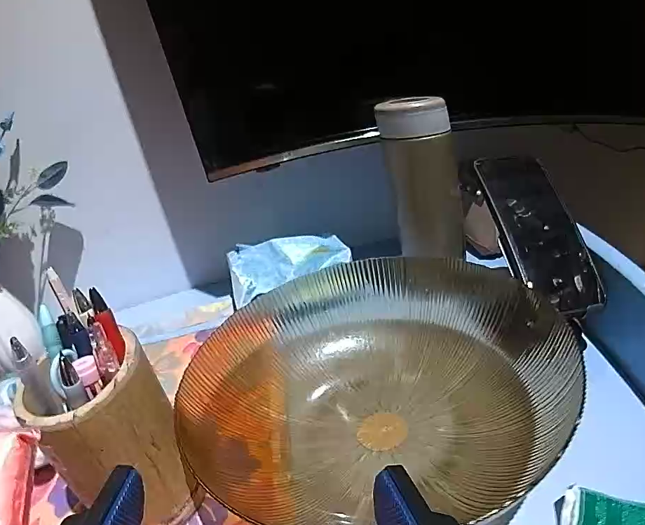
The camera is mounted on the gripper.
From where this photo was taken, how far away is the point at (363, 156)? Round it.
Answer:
56 cm
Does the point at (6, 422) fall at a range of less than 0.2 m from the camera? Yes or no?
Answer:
no
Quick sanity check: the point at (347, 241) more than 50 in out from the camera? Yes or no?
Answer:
no
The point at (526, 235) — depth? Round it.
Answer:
34 cm
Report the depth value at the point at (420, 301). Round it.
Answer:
39 cm
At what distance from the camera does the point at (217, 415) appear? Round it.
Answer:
30 cm
